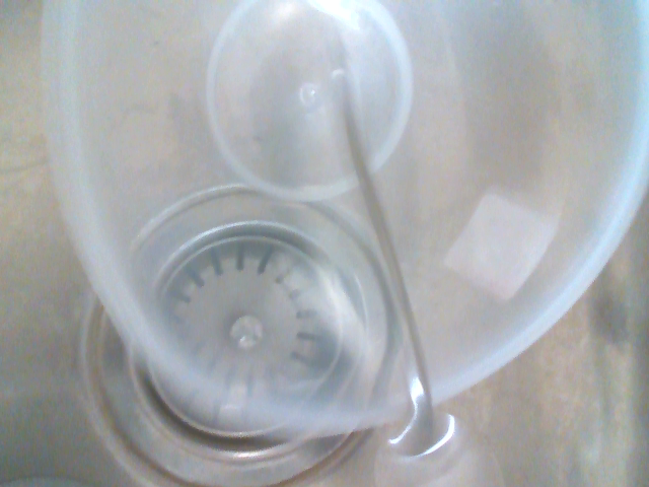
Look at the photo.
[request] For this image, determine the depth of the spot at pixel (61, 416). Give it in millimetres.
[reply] Close to 221 millimetres.
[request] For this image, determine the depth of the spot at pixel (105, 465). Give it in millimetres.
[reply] Close to 226 millimetres.
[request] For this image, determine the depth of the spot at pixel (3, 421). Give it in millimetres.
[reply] Close to 215 millimetres.
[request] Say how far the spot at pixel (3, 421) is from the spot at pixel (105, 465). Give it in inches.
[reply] Close to 1.5 inches.
